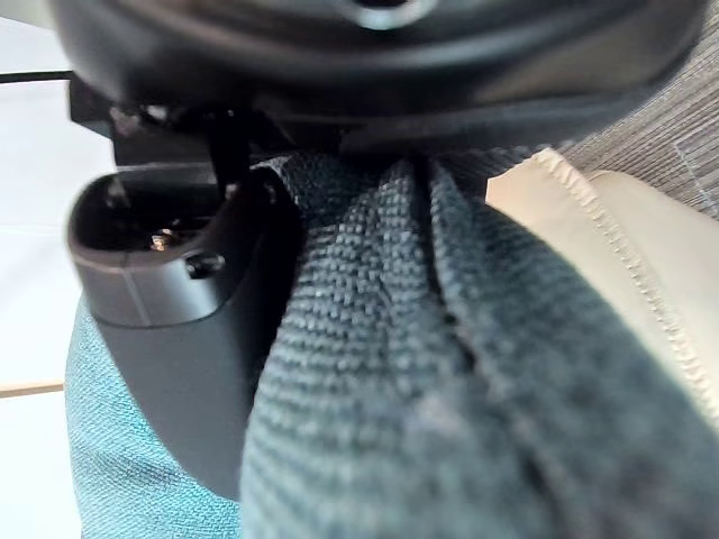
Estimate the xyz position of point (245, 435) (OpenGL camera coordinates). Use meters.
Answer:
(-0.023, -0.030, -0.063)

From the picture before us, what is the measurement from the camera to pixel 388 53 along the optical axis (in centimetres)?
4.0

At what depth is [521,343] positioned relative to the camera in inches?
1.94

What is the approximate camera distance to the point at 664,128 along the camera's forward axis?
1.710ft

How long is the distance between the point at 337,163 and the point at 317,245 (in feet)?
0.062

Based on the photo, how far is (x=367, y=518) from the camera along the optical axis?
0.045 meters

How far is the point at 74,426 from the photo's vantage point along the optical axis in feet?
0.338

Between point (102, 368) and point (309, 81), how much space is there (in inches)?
3.87

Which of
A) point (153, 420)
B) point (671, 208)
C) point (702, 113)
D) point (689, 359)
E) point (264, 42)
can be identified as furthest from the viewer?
point (702, 113)

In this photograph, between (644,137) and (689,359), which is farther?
(644,137)

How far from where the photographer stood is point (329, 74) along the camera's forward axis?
0.143 feet

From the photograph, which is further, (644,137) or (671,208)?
(644,137)

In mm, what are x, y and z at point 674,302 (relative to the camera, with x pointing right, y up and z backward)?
(159, -14, -174)

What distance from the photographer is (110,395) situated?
95 millimetres

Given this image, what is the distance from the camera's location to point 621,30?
41 millimetres

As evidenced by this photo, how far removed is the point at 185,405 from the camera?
0.061 m

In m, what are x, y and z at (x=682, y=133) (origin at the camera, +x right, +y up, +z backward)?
(0.478, 0.215, -0.504)

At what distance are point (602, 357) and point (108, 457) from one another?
0.129 m

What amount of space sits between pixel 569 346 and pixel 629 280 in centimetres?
15.8

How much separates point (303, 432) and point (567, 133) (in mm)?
64

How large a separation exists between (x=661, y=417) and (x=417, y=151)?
5.4cm

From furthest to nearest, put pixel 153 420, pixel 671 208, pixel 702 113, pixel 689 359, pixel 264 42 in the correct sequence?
1. pixel 702 113
2. pixel 671 208
3. pixel 689 359
4. pixel 153 420
5. pixel 264 42

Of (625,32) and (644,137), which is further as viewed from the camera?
(644,137)
